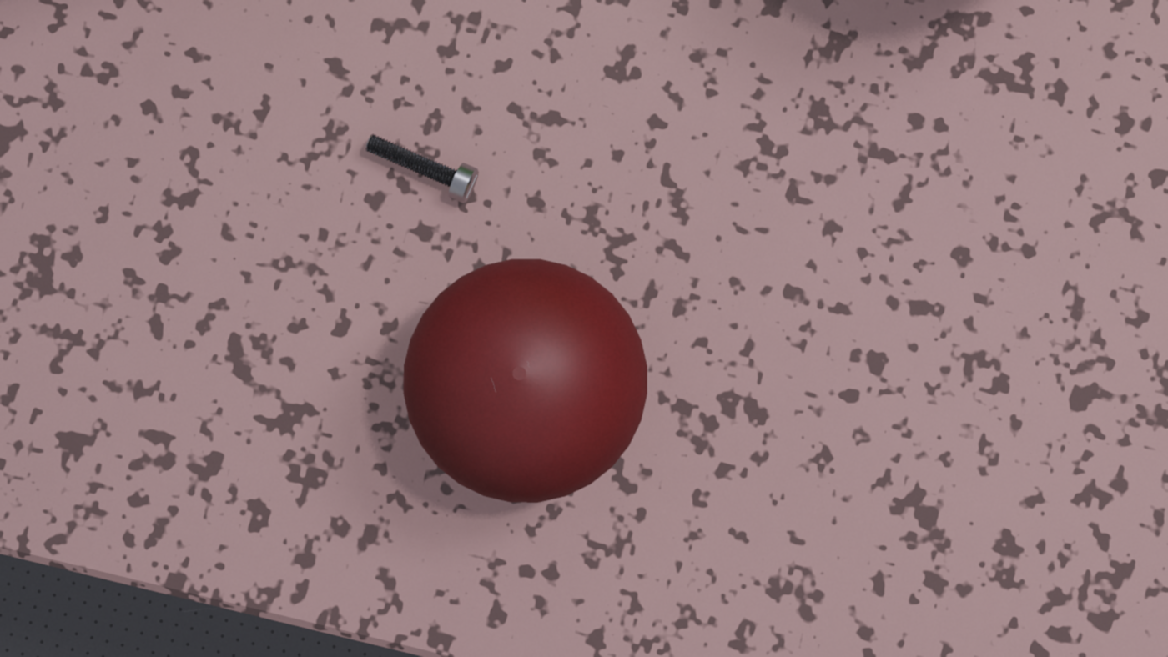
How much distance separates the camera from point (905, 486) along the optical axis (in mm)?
362

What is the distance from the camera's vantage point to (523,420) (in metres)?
0.309

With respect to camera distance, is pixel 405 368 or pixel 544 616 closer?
pixel 405 368

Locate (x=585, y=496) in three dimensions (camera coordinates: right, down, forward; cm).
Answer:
(0.0, 4.2, 36.2)

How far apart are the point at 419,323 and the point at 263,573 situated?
81 millimetres

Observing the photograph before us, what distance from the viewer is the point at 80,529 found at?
0.363m

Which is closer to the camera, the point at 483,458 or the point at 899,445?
the point at 483,458

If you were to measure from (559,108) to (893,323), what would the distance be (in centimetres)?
10.1

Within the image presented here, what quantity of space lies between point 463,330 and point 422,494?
6.5 centimetres

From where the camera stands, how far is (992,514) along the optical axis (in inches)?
14.20

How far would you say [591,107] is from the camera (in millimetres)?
371

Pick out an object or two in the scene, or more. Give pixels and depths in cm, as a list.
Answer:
- ball [525,380]: 30.8 cm

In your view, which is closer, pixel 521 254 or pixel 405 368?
pixel 405 368

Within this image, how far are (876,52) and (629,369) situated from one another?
11.5 centimetres

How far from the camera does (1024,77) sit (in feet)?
1.216

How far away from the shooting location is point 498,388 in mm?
308

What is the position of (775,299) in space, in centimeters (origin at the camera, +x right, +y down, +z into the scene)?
(4.9, -0.7, 36.6)

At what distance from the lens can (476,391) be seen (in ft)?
1.016
